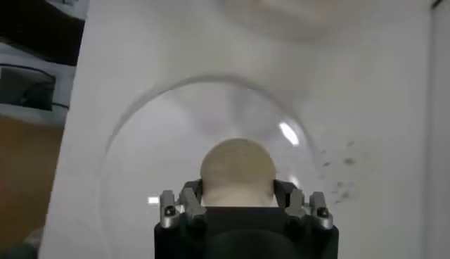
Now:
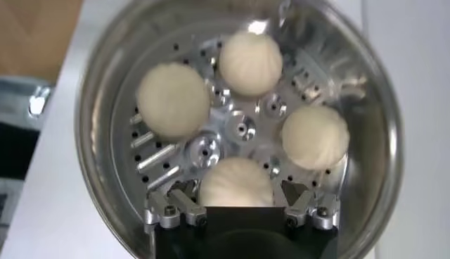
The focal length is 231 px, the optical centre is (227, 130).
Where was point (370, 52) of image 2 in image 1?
out of view
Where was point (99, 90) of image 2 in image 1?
out of view
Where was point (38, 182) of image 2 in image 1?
out of view
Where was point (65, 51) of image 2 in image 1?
out of view
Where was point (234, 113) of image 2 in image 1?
out of view
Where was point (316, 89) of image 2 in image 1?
out of view
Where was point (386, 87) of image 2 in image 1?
out of view
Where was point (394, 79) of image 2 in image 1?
out of view
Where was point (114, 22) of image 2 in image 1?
out of view
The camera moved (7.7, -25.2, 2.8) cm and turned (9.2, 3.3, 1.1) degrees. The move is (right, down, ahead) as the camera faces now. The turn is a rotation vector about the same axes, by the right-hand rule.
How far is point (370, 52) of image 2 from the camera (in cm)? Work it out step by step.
Match in image 1: out of view, so can't triangulate
Estimated depth: about 23.7 cm
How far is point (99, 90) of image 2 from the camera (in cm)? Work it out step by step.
Match in image 1: out of view, so can't triangulate
Estimated depth: about 19.4 cm
